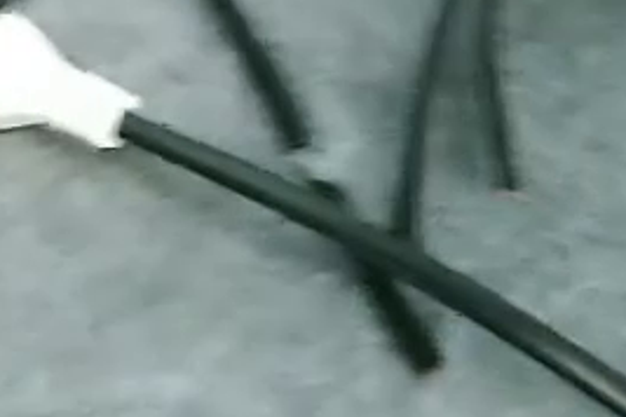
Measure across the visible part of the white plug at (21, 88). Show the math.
Real size: about 1.8 cm
Edges: (17, 127), (30, 22)
Size in the image = sqrt((30 - 17)^2 + (127 - 22)^2) = 106 px
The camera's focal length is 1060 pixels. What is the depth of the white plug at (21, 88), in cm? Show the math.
Distance from the camera = focal length * real size / size in the image = 1060 * 1.8 / 106 = 18.0 cm
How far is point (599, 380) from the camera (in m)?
0.153
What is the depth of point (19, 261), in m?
0.186
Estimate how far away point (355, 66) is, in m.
0.181
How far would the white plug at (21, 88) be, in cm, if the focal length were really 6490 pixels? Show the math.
Distance from the camera = focal length * real size / size in the image = 6490 * 1.8 / 106 = 110.2 cm
